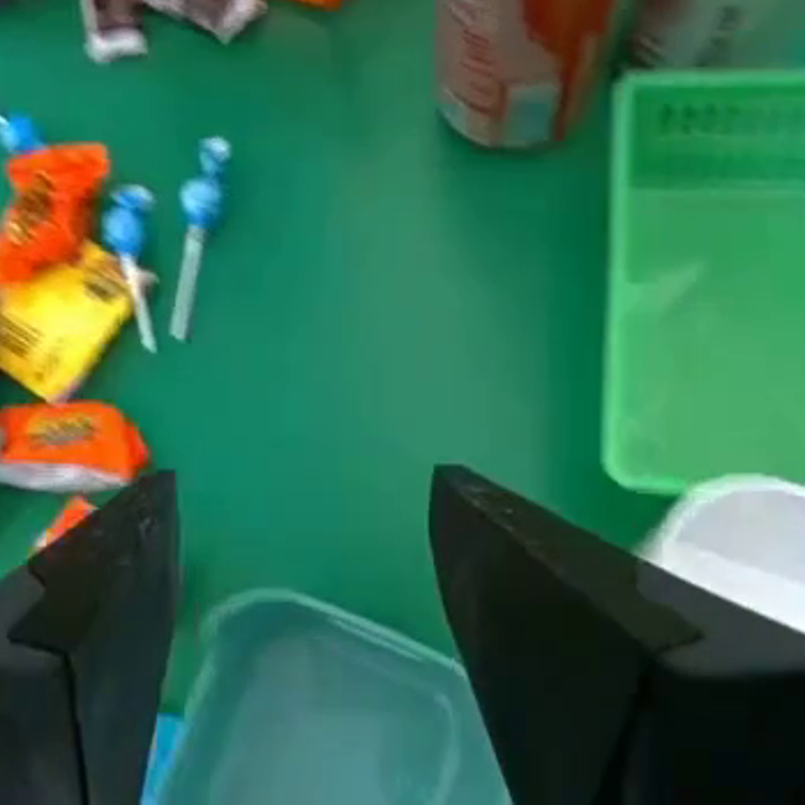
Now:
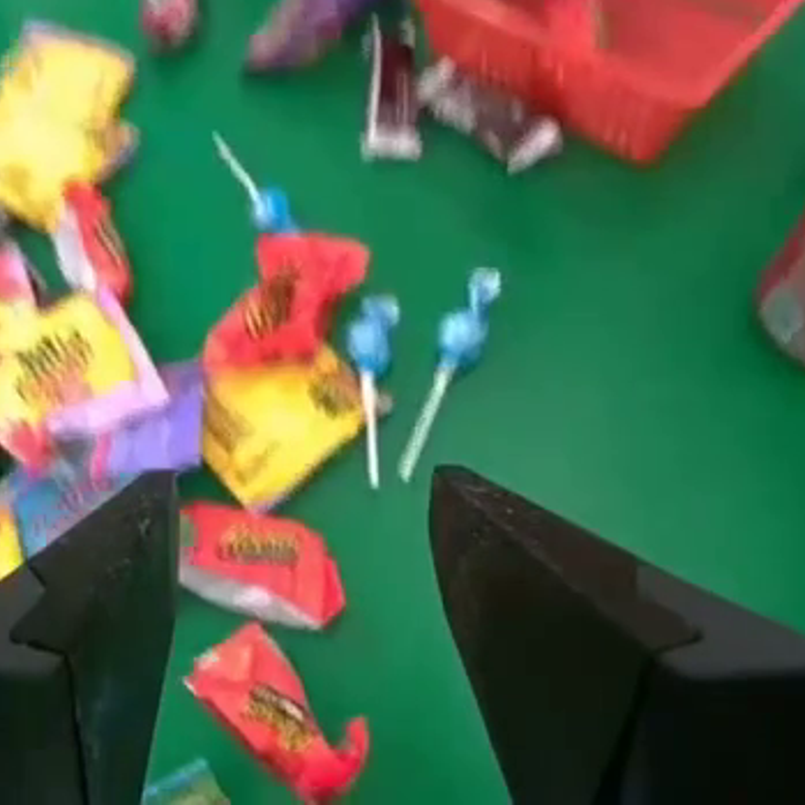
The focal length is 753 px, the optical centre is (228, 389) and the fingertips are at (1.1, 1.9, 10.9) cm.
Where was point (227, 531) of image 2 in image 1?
[30, 425]
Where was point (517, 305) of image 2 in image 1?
[249, 160]
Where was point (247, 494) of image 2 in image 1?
[47, 390]
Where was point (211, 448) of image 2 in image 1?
[6, 359]
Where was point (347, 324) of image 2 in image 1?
[102, 217]
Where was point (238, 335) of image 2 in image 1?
[9, 254]
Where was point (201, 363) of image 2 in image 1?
out of view
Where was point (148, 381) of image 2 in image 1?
out of view
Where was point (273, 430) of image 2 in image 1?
[57, 328]
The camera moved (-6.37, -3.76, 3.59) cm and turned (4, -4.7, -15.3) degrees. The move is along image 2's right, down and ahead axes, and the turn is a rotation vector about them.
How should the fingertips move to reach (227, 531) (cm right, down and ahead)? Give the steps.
Same point in image 1: (30, 425)
Lens distortion: small
Corrected for the turn = (30, 425) rotated by (-4, 4.7, 15.3) degrees = (84, 431)
Parallax in x = 84 - 227 = -143 px
Pixels from centre = 84 - 228 = -144 px
Depth = (focal length * move right - pixels from centre * move ahead) / parallax = (753 * (-6.37) - (-144) * 3.59) / (-143) = (-4796.61 - (-516.96)) / (-143) = -4279.65 / (-143) = 29.9 cm
Right of the camera = (x - centre x) * depth / focal length = (227 - 228) * 29.9 / 753 = 0.0 cm
Down from the camera = (y - centre y) * depth / focal length = (531 - 389) * 29.9 / 753 = 5.6 cm
From the fingertips = (right, down, depth) - fingertips = (0.0, 5.6, 29.9) - (1.1, 1.9, 10.9) = (-1.1, 3.7, 19.0) cm
Between the fingers? no
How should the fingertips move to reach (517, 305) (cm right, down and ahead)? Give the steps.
Same point in image 1: (249, 160)
Lens distortion: small
Corrected for the turn = (249, 160) rotated by (-4, 4.7, 15.3) degrees = (362, 236)
Parallax in x = 362 - 517 = -155 px
Pixels from centre = 362 - 228 = 134 px
Depth = (focal length * move right - pixels from centre * move ahead) / parallax = (753 * (-6.37) - 134 * 3.59) / (-155) = (-4796.61 - 481.06) / (-155) = -5277.67 / (-155) = 34.0 cm
Right of the camera = (x - centre x) * depth / focal length = (517 - 228) * 34.0 / 753 = 13.0 cm
Down from the camera = (y - centre y) * depth / focal length = (305 - 389) * 34.0 / 753 = -3.8 cm
From the fingertips = (right, down, depth) - fingertips = (13.0, -3.8, 34.0) - (1.1, 1.9, 10.9) = (11.9, -5.7, 23.1) cm
Between the fingers? no
